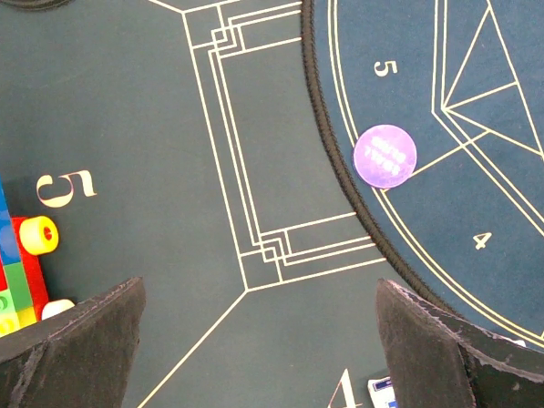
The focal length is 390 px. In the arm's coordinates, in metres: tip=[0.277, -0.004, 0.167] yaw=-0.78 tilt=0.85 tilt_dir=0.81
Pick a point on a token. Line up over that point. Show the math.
Token: pixel (385, 149)
Going straight down, the gripper lands at: (272, 254)
Error right in the picture ≈ 0.084 m
Error up in the picture ≈ 0.080 m
Picture right, in the arm's axes = (cos(yaw), sin(yaw)) = (cos(-0.78), sin(-0.78)) = (0.711, -0.703)
Picture up, in the arm's axes = (-sin(yaw), cos(yaw)) = (0.703, 0.711)
Move = error right × picture right + error up × picture up = 0.084 × (0.711, -0.703) + 0.080 × (0.703, 0.711) = (0.116, -0.002) m
Target = tip + move = (0.277, -0.004) + (0.116, -0.002) = (0.393, -0.006) m
Distance to move = √(0.116² + (-0.002)²) = 0.116 m
Lined up before moving (within 0.02 m)? 0.116 ≥ 0.02, so no
